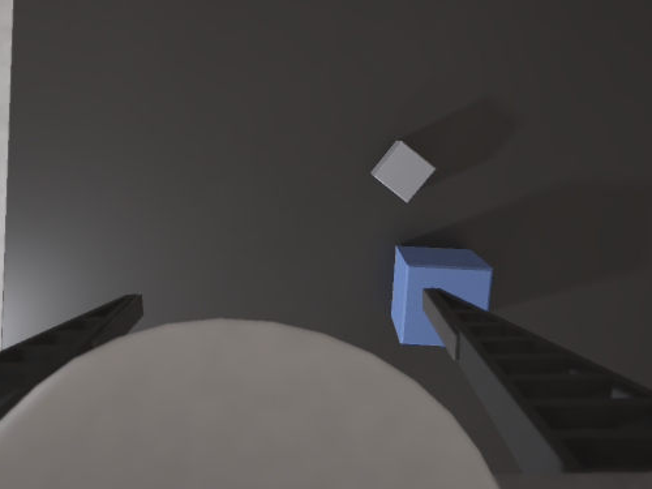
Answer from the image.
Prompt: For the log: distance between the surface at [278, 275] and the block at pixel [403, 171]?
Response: 0.093 meters.

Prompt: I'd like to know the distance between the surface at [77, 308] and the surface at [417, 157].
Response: 0.215 meters.

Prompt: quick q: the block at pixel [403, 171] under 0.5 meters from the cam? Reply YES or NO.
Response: YES.

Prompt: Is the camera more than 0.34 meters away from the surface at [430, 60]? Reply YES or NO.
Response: NO.

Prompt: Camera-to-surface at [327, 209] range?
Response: 0.273 meters.

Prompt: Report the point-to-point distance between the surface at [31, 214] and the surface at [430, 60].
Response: 0.240 meters.

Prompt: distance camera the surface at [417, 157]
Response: 0.244 meters.

